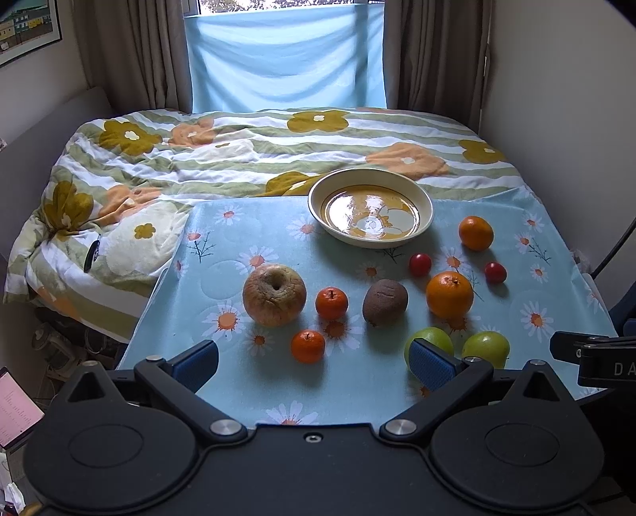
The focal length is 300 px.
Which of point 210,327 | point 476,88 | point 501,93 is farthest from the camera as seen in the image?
point 476,88

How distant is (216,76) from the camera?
4.484ft

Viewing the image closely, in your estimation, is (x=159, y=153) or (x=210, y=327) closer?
(x=210, y=327)

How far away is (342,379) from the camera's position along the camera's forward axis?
302 millimetres

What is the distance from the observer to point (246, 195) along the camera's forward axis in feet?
2.814

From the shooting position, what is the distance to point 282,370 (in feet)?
1.022

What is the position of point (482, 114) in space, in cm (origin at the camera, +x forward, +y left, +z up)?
(124.3, -92.1, 87.1)

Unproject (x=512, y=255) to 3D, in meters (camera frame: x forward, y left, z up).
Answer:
(0.405, -0.325, 0.033)

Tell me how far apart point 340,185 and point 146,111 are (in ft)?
4.615

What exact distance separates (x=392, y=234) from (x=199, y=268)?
291 millimetres

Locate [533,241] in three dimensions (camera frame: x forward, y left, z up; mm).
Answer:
(425, -398, 61)

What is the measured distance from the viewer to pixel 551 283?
1.191 ft

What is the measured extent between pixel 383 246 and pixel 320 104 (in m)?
1.462

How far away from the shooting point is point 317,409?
280mm

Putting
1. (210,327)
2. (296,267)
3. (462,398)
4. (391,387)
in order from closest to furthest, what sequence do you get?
(462,398) → (391,387) → (210,327) → (296,267)

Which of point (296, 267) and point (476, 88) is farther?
point (476, 88)

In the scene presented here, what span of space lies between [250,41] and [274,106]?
43.7cm

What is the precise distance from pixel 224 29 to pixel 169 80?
417mm

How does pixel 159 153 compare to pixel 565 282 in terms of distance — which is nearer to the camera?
pixel 565 282

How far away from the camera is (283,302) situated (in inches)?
12.11

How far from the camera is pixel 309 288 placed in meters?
0.384

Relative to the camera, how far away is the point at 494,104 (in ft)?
3.629

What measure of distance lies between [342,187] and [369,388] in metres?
0.352
